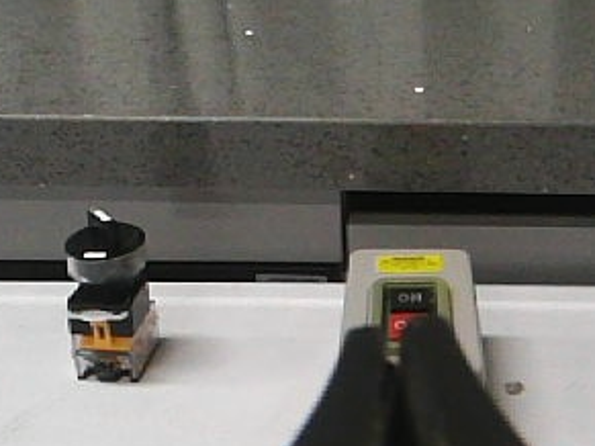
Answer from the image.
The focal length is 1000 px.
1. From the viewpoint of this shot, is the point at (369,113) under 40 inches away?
Yes.
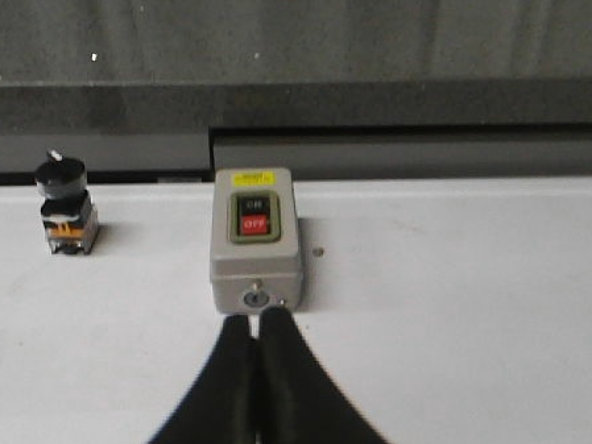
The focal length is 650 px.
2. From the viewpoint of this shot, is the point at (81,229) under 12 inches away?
No.
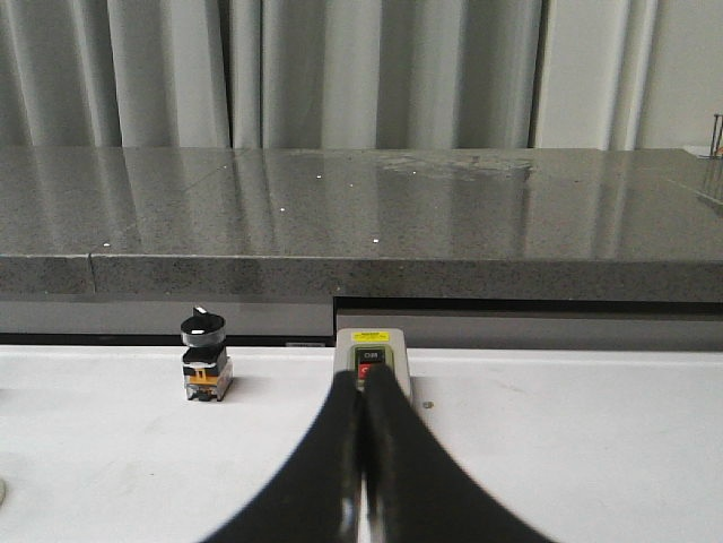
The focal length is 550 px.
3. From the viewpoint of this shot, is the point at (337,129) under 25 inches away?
No.
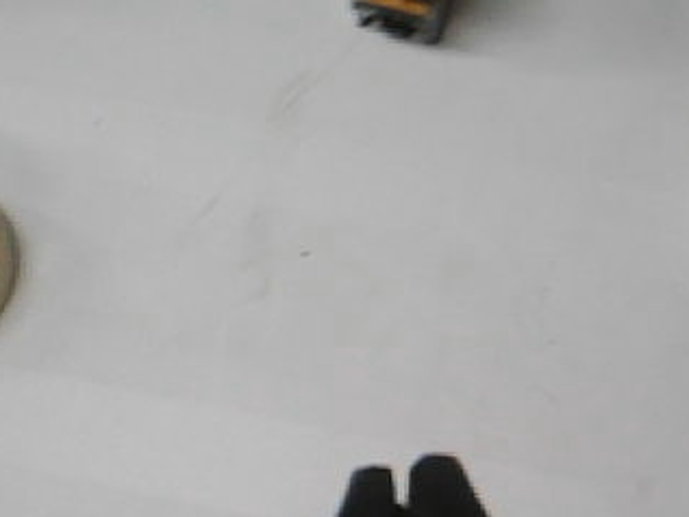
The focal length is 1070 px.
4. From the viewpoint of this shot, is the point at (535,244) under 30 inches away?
Yes.
